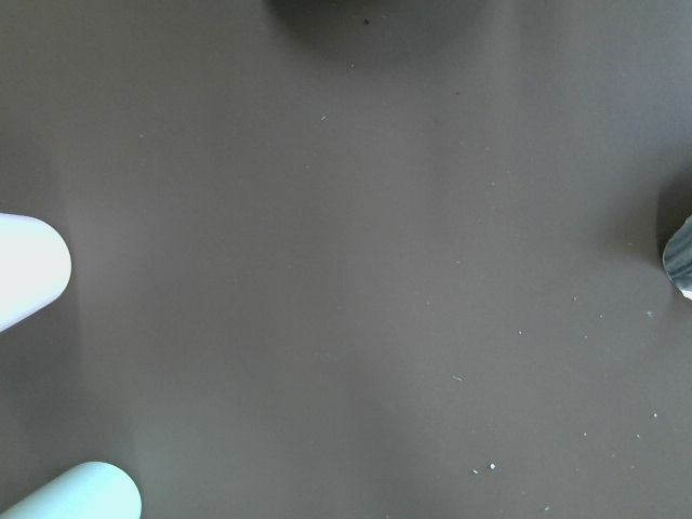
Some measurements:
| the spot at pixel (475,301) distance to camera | 299 mm |
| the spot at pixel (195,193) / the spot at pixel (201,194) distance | 4 mm |
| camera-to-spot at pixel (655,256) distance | 289 mm |
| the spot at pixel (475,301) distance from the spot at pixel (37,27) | 307 mm |
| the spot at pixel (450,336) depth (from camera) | 302 mm |
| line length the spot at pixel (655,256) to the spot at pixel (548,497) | 161 mm |
